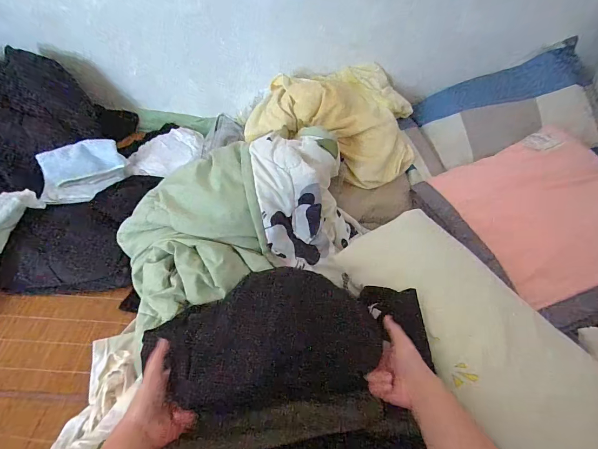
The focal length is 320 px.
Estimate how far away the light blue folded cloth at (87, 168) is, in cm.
81.9
